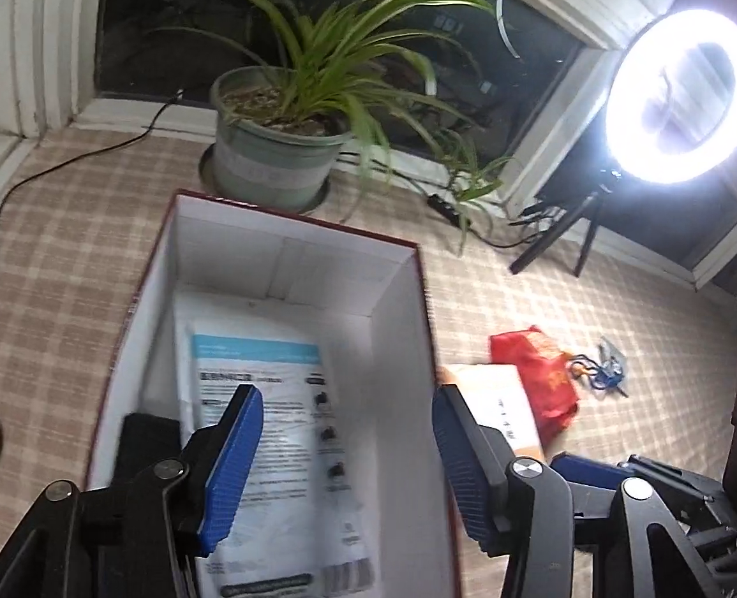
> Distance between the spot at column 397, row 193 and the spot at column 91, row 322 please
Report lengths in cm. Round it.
41 cm
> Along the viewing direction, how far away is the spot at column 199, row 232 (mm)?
273 mm
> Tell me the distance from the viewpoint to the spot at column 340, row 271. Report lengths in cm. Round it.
32 cm
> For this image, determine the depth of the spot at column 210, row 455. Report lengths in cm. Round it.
8 cm
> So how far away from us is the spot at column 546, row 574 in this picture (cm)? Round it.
5 cm
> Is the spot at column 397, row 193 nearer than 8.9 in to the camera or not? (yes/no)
No
